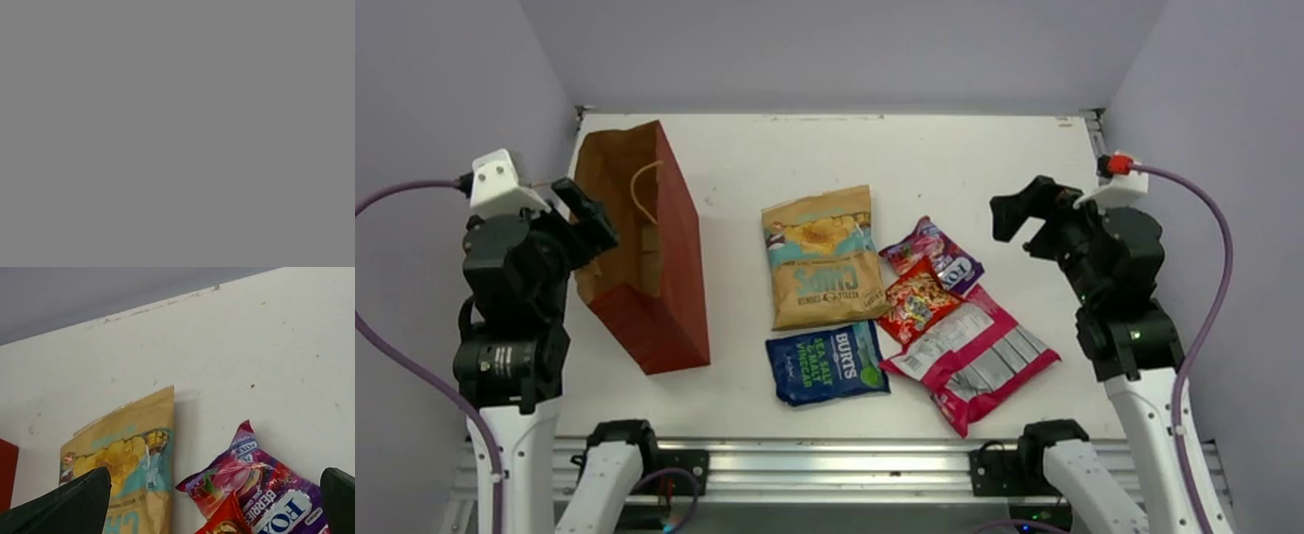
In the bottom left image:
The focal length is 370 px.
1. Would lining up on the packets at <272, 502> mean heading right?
Yes.
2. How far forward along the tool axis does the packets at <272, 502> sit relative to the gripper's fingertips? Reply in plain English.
11.8 cm forward.
